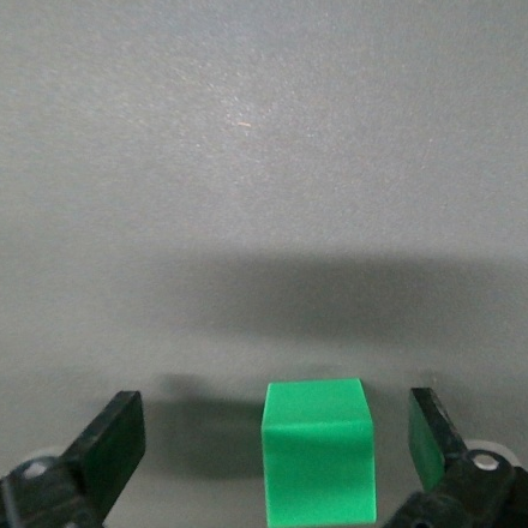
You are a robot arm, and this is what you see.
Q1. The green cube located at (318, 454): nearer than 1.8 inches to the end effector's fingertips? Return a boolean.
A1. True

